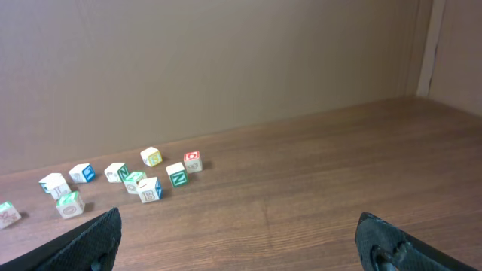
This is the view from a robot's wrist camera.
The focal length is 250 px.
the red-faced cube at pixel 193,162 distance from viewpoint:
19 inches
the red-faced cube at pixel 193,162 offset left or right:
4 inches left
